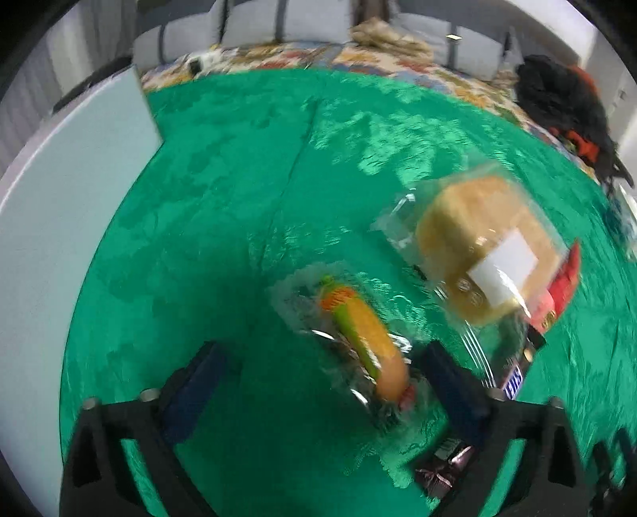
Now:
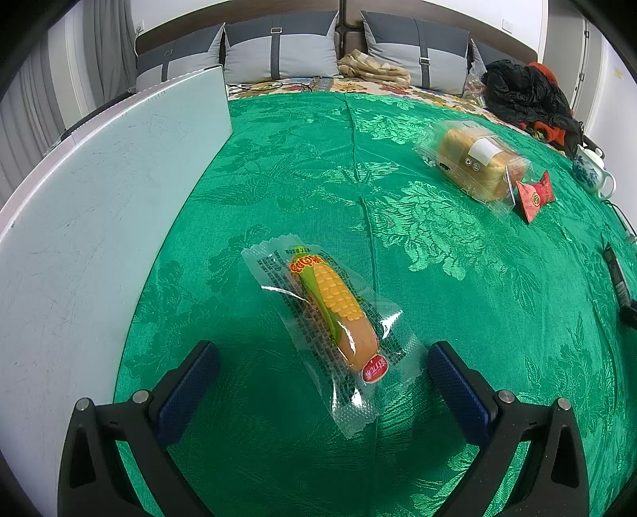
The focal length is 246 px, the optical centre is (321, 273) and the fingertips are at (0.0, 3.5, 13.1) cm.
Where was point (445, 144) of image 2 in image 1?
[434, 222]
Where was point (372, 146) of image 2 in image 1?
[319, 184]
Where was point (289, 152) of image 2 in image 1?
[197, 196]
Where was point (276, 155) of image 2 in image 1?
[181, 200]
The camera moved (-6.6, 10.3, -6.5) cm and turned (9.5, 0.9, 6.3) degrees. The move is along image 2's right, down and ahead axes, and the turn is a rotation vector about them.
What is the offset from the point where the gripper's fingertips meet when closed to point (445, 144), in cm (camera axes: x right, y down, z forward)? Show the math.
Match in image 1: (434, 222)
Lens distortion: too large to triangulate
Depth: about 18.1 cm
Right of the camera: about 11.4 cm
Down from the camera: about -11.7 cm
Offset = (right, down, depth) - fingertips = (11.4, -11.7, 18.1) - (0.0, 3.5, 13.1) = (11.4, -15.2, 5.0) cm
Between the fingers? no
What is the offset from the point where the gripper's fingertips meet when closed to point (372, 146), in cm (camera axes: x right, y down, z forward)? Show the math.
Match in image 1: (319, 184)
Lens distortion: too large to triangulate
Depth: about 23.7 cm
Right of the camera: about 5.6 cm
Down from the camera: about -13.7 cm
Offset = (right, down, depth) - fingertips = (5.6, -13.7, 23.7) - (0.0, 3.5, 13.1) = (5.6, -17.2, 10.6) cm
Between the fingers? no
